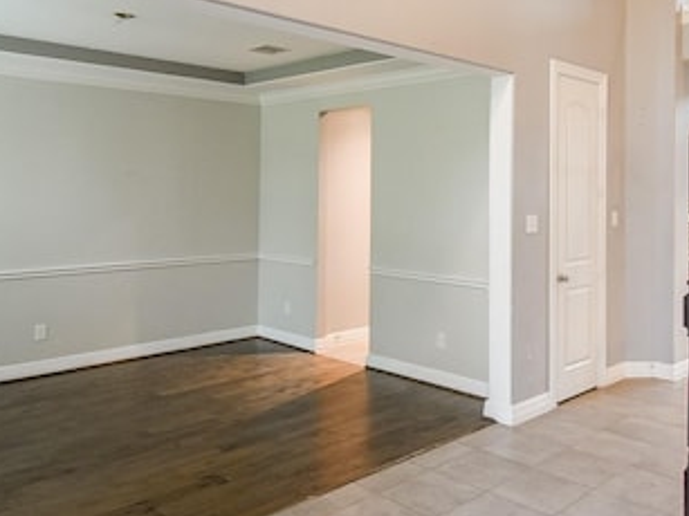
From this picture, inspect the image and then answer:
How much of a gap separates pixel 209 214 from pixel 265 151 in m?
0.87

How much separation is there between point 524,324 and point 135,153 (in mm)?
4085

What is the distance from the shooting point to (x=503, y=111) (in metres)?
3.92

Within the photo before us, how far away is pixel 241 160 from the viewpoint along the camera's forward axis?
7019mm

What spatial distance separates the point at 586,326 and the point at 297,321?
3093 mm

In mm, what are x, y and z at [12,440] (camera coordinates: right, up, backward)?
(-1947, -1096, -4576)

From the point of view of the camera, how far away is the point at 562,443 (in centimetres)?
371

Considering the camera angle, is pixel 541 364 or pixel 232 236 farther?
pixel 232 236

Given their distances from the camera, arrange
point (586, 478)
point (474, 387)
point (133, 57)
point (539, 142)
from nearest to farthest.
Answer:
point (586, 478) → point (539, 142) → point (474, 387) → point (133, 57)

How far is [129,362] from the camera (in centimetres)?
641

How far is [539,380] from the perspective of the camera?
13.8ft

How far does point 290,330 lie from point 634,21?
14.5ft

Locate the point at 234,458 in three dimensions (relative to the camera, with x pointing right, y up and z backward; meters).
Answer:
(-0.57, -1.14, -3.98)

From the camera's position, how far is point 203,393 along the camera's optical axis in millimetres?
5295

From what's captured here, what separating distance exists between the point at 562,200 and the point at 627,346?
59.9 inches

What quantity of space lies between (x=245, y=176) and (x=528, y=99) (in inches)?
149

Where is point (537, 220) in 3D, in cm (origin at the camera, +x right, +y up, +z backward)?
(131, 25, -410)

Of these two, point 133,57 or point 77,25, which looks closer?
point 77,25

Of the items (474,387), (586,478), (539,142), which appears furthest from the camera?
(474,387)

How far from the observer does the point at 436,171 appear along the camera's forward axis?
16.6ft

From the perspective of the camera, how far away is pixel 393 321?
553 centimetres

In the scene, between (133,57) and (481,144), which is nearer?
(481,144)

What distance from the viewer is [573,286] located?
4423 millimetres
